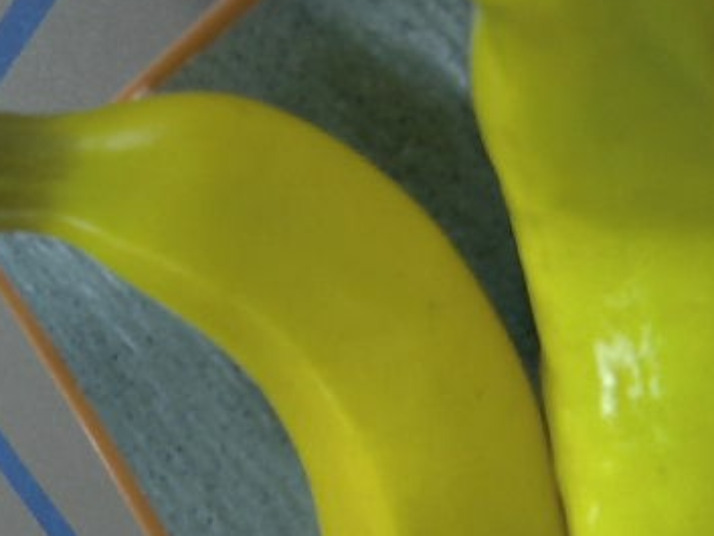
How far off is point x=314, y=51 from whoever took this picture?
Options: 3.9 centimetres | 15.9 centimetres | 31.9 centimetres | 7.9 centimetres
15.9 centimetres
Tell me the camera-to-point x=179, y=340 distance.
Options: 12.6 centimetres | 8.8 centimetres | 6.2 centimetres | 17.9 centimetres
17.9 centimetres
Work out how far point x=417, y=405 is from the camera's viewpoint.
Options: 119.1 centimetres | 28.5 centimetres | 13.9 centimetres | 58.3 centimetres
13.9 centimetres
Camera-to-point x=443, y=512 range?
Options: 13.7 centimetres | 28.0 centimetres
13.7 centimetres
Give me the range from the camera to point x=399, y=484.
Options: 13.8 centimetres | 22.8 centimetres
13.8 centimetres
